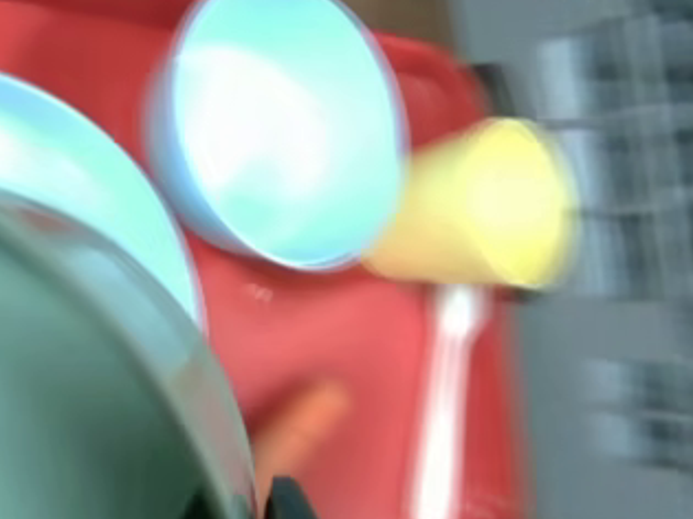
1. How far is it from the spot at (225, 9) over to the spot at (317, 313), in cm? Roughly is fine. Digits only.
15
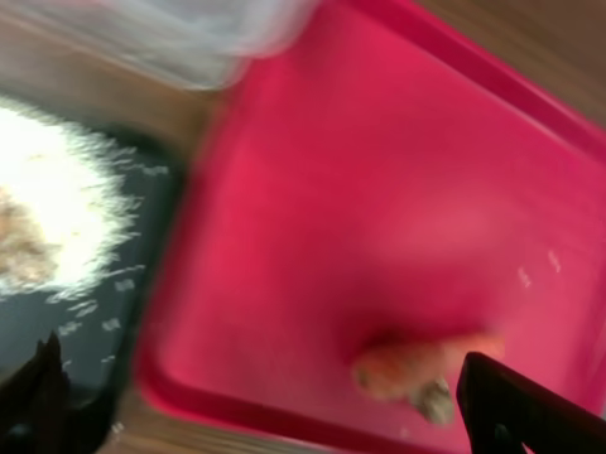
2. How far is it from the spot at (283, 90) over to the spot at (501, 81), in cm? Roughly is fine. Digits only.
16
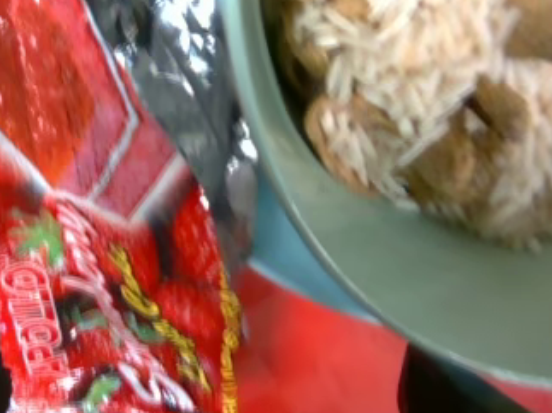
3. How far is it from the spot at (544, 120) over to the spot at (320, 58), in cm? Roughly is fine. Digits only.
4
